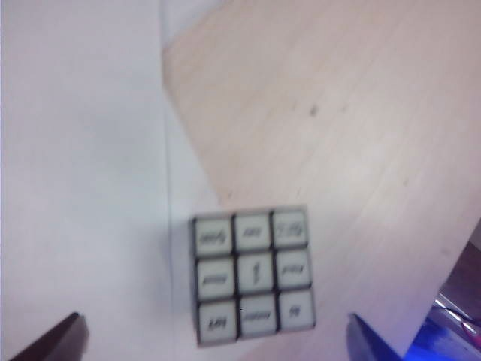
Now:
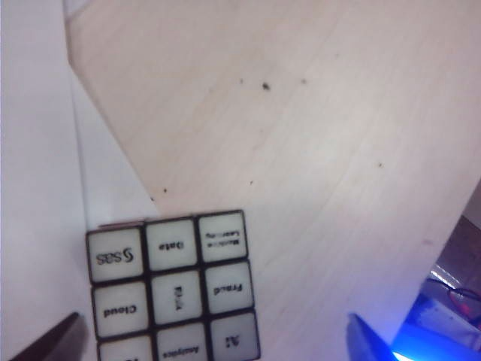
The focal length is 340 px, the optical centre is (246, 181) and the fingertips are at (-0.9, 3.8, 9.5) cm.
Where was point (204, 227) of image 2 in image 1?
[276, 220]
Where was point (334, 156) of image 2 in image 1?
[367, 173]
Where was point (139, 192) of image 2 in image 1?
[210, 196]
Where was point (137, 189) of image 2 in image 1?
[208, 192]
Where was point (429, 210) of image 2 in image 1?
[446, 224]
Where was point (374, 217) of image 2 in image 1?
[399, 227]
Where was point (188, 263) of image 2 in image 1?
[264, 246]
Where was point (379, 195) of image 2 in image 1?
[404, 208]
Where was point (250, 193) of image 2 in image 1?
[298, 200]
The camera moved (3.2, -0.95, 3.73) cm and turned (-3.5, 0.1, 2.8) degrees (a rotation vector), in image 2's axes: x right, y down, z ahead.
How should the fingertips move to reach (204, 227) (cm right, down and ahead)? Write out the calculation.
Match in image 1: (276, 220)
Lens distortion: small
Without the rotation = (276, 220) rotated by (3.5, -0.1, -2.8) degrees = (277, 198)
Disparity in x = 277 − 204 = 73 px
Pixels from centre = 277 − 246 = 31 px
Depth = (focal length × move right − pixels from centre × move ahead) / disparity = (340 × 3.2 − 31 × 3.73) / 73 = (1088 − 115.63) / 73 = 972.37 / 73 = 13.3 cm
Right of the camera = (x − centre x) × depth / focal length = (204 − 246) × 13.3 / 340 = -1.6 cm
Down from the camera = (y − centre y) × depth / focal length = (227 − 181) × 13.3 / 340 = 1.8 cm
Offset = (right, down, depth) − fingertips = (-1.6, 1.8, 13.3) − (-0.9, 3.8, 9.5) = (-0.7, -2.0, 3.8) cm
Between the fingers? no
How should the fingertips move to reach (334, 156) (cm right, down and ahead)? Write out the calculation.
Match in image 1: (367, 173)
Lens distortion: small
Without the rotation = (367, 173) rotated by (3.5, -0.1, -2.8) degrees = (366, 146)
Disparity in x = 366 − 334 = 32 px
Pixels from centre = 366 − 246 = 120 px
Depth = (focal length × move right − pixels from centre × move ahead) / disparity = (340 × 3.2 − 120 × 3.73) / 32 = (1088 − 447.6) / 32 = 640.4 / 32 = 20.0 cm
Right of the camera = (x − centre x) × depth / focal length = (334 − 246) × 20.0 / 340 = 5.2 cm
Down from the camera = (y − centre y) × depth / focal length = (156 − 181) × 20.0 / 340 = -1.5 cm
Offset = (right, down, depth) − fingertips = (5.2, -1.5, 20.0) − (-0.9, 3.8, 9.5) = (6.1, -5.3, 10.5) cm
Between the fingers? no
